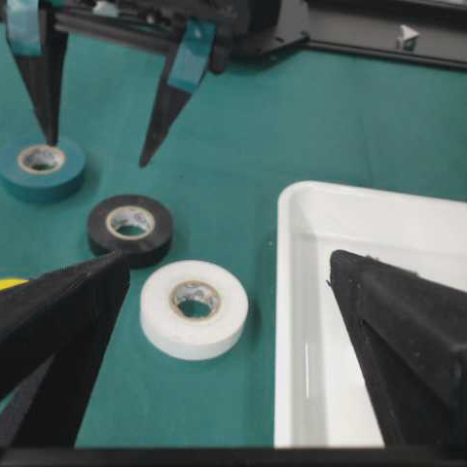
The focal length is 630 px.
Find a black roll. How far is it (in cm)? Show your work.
Pixel: (146, 245)
Edge pixels: (88, 231), (172, 231)
Apparent size = 172 - 88 = 84 px
Real size ≈ 6.4 cm
Depth = focal length · real size / apparent size = 630 · 6.4 / 84 = 48.0 cm
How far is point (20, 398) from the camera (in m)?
0.12
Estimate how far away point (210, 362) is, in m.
0.43
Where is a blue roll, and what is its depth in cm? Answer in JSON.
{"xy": [38, 172], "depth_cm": 51.6}
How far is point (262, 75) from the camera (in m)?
0.71
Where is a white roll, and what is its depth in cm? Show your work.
Pixel: (185, 338)
Edge pixels: (141, 310), (247, 310)
Apparent size = 247 - 141 = 106 px
Real size ≈ 7.4 cm
Depth = focal length · real size / apparent size = 630 · 7.4 / 106 = 44.0 cm
